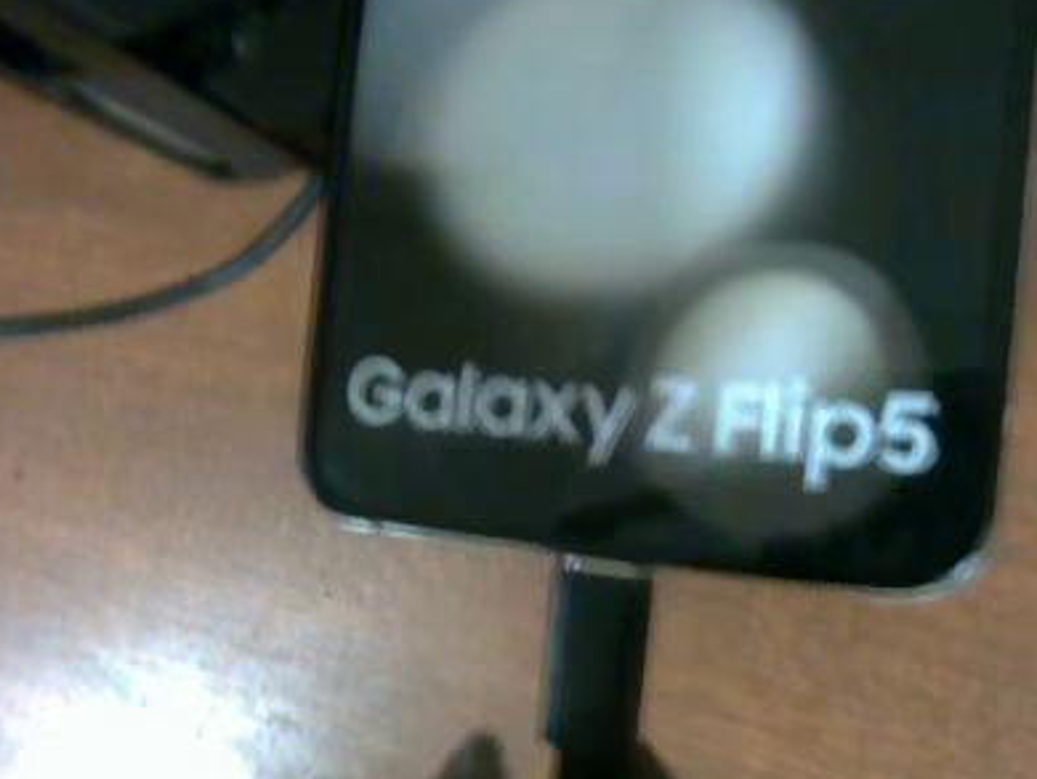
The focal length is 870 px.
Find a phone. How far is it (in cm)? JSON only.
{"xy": [668, 272], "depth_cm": 7.5}
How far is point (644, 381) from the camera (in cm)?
7.5
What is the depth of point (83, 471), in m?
0.313
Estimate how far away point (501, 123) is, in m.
0.079
